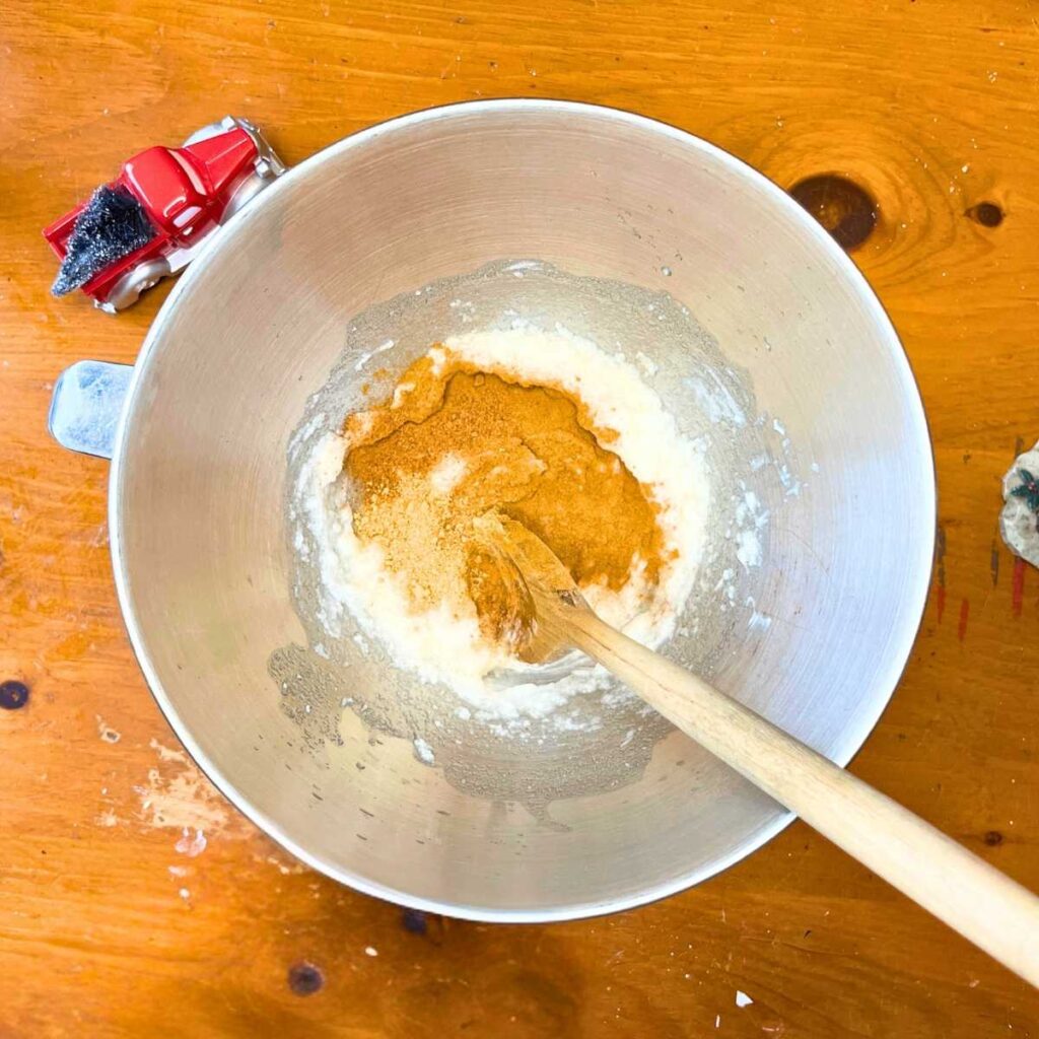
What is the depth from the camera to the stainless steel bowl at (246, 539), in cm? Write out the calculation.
Opposite edges: (110, 511), (934, 511)
True size across the line of sight ≈ 22.0 cm
Apparent size = 934 - 110 = 824 px
Focal length ≈ 1090 px
Depth = focal length * true size / apparent size = 1090 * 22.0 / 824 = 29.1 cm
